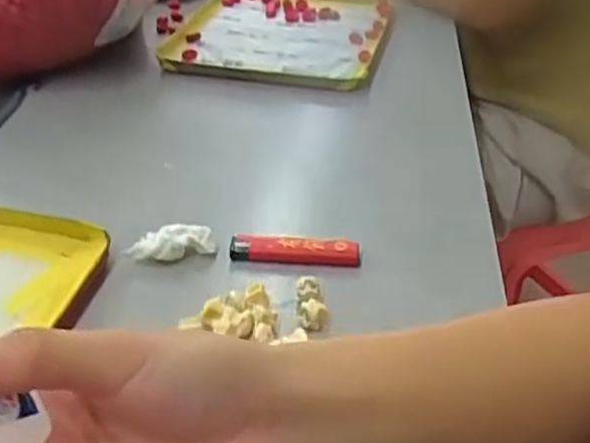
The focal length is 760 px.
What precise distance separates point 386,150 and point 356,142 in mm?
42

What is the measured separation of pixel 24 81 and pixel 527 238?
68.6 centimetres

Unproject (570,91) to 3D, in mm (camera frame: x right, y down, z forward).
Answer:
(380, -180, 1051)

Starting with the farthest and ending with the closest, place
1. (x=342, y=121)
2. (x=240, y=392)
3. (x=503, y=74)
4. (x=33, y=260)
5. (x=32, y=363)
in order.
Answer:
1. (x=503, y=74)
2. (x=342, y=121)
3. (x=33, y=260)
4. (x=240, y=392)
5. (x=32, y=363)

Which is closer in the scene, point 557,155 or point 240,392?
point 240,392

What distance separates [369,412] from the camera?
287 mm

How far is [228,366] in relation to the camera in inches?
10.35

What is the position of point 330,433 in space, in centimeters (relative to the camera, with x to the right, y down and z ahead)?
(1.3, 7.8, 27.8)

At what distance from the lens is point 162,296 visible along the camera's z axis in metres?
0.462

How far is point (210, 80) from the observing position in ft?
2.224

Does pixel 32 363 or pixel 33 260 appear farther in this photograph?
pixel 33 260

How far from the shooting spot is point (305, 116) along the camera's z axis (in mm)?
661

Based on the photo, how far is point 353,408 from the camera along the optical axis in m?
0.284

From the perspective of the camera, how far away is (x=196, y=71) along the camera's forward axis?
0.692 meters

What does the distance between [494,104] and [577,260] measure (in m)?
0.371

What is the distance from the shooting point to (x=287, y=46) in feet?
2.443

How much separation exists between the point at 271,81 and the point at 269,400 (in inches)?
17.88

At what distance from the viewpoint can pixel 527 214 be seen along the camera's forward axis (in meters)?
0.984

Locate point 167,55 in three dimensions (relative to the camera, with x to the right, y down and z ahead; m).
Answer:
(-0.120, -0.156, 0.711)

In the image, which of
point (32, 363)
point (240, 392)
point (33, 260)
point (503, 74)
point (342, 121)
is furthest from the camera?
point (503, 74)

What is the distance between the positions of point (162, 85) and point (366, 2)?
10.44 inches

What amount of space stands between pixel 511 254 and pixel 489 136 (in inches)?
7.54

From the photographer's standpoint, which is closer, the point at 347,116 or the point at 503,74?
the point at 347,116
